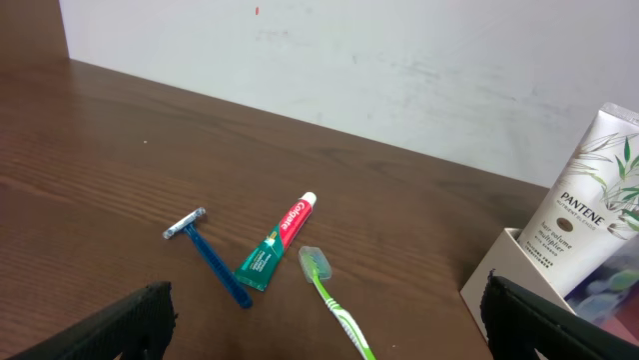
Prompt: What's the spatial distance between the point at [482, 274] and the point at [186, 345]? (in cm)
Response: ~25.9 centimetres

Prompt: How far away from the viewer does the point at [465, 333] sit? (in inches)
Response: ~11.7 inches

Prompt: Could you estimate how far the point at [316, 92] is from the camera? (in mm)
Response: ~589 millimetres

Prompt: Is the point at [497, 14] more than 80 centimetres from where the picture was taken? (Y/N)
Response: N

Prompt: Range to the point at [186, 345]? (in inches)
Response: ~9.2 inches

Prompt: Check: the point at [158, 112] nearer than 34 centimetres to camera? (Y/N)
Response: N

